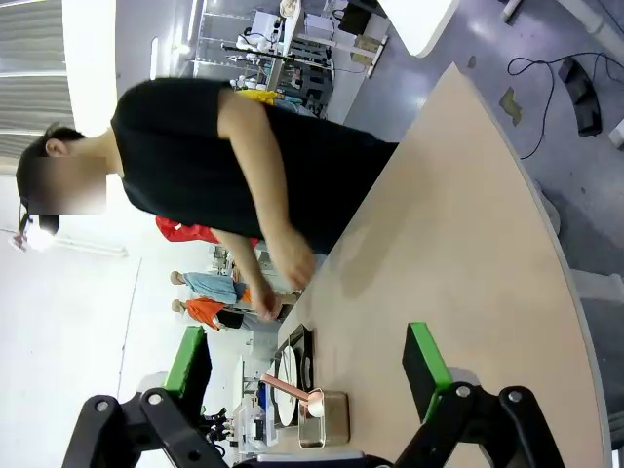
- distance camera the bare tabletop seen at (458, 245)
Answer in a sentence.
- The bare tabletop seen at (458, 245) appears at a camera distance of 423 mm.
- How far does the plate seen at (287, 409) lie from the point of view of this shot? Answer in a sentence.
- In this image, the depth of the plate seen at (287, 409) is roughly 1017 mm.
- Is the camera more than 600 mm away from the spot at (555, 386)? Yes or no?
- No
